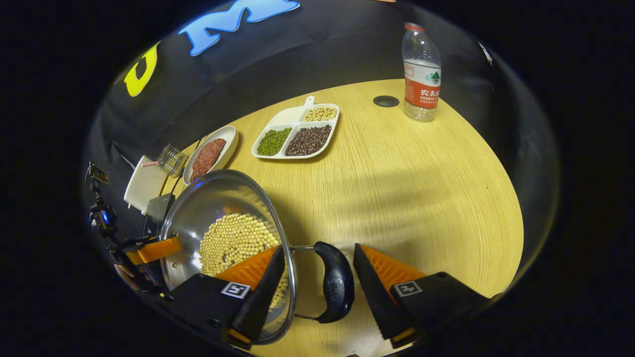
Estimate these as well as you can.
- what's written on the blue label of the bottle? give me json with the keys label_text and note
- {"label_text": null, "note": "the bottle's label isn't blue, it's mostly red and white"}
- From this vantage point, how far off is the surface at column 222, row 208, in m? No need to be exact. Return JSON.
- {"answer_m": 0.22}
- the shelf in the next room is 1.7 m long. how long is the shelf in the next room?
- the shelf in the next room is 1.7 m long.
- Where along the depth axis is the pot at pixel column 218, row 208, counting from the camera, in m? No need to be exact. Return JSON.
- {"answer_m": 0.22}
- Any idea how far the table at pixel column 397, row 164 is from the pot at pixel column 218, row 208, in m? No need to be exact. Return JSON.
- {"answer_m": 0.28}
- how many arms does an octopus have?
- an octopus has eight arms.
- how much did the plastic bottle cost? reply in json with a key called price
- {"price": "can't tell from the photo"}
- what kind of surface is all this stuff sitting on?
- it's all on a light wooden-looking table with a rounded edge.
